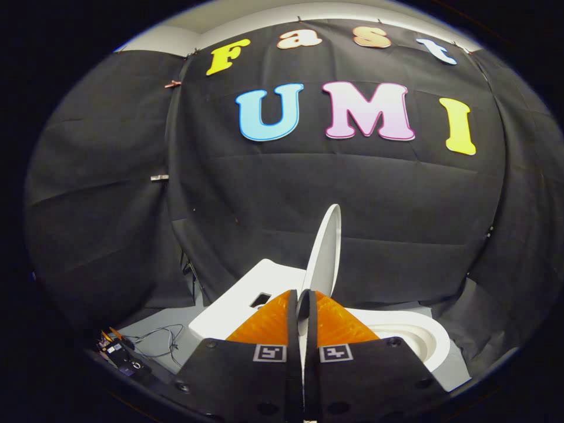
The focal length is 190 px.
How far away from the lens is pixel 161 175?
927 mm

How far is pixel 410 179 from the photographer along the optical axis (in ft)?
2.013

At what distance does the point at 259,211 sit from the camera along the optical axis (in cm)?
92.0

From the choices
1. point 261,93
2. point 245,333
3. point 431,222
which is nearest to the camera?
point 245,333

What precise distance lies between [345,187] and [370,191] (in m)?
0.106

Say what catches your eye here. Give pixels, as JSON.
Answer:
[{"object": "white toilet lid", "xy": [325, 247]}]

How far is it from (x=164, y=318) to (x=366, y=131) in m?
1.845

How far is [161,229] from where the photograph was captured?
1.010 meters

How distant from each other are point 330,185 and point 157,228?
3.380ft

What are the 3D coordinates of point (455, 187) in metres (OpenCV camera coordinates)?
(0.717, -0.126, 0.531)

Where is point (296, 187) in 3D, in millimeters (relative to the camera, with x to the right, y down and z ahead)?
(61, -118, 812)

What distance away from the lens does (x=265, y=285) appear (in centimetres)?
54.8

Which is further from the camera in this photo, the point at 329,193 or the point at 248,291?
the point at 329,193

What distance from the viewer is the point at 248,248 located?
1033 mm

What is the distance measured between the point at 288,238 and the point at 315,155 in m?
0.463

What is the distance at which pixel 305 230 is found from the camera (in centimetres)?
86.5

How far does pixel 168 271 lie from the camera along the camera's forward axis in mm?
1082

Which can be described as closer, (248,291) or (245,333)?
(245,333)
